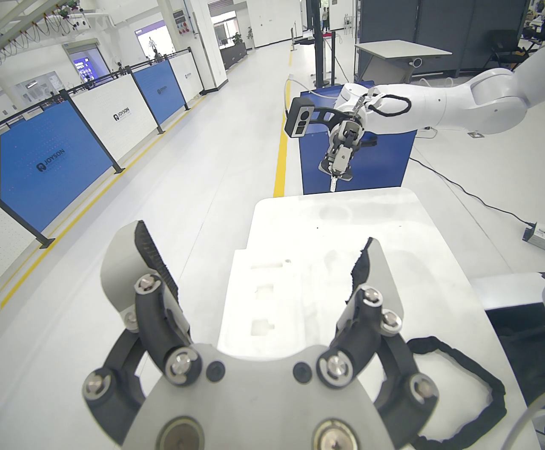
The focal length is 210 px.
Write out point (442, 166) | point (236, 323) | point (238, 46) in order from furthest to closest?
point (238, 46) → point (442, 166) → point (236, 323)

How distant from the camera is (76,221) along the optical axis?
2286 mm

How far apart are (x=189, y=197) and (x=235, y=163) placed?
2.306 ft

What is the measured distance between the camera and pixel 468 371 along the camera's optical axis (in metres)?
0.351

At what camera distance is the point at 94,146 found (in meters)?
2.692

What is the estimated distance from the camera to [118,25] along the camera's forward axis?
4734 mm

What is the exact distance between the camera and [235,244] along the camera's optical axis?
5.057ft

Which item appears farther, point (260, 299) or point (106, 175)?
point (106, 175)

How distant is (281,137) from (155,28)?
5.311 metres

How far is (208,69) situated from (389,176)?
6.209 metres

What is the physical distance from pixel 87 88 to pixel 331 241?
12.459 ft

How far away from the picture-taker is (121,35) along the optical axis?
4.893 meters

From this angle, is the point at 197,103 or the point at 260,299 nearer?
the point at 260,299

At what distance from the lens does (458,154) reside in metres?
1.754

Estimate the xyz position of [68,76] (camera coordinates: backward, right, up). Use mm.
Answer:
(-4140, -4328, 3431)

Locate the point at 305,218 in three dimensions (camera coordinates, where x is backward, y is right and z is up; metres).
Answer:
(-0.742, 0.164, 0.037)

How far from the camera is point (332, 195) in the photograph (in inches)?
31.48

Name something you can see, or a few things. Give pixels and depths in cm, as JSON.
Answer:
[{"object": "grey plate", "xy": [255, 396], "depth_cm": 5.2}]
